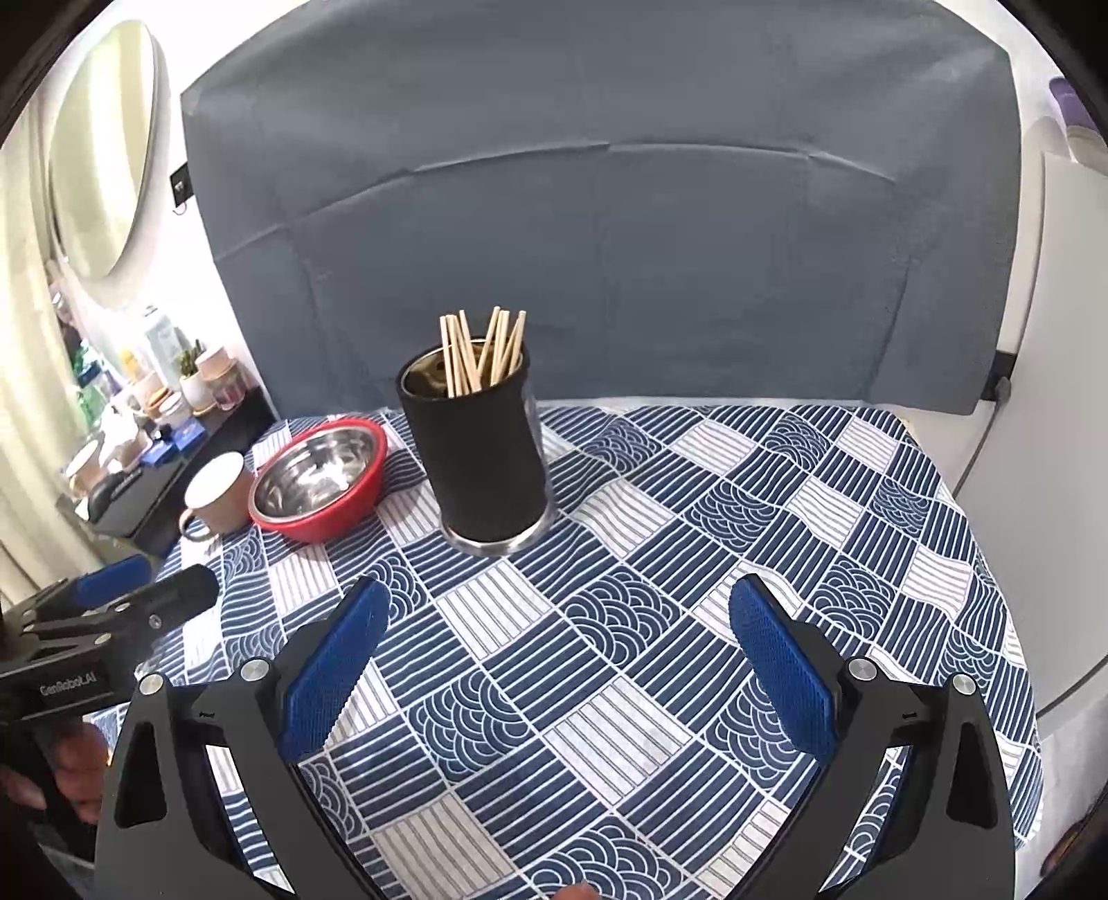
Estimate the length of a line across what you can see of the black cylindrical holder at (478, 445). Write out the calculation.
Physical size ≈ 9.8 cm
Edge pixels: (421, 460), (541, 439)
Size in pixels = sqrt((541 - 421)^2 + (460 - 439)^2) = 122 px
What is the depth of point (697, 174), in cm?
33.2
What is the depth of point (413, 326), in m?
0.49
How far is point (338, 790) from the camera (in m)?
0.21
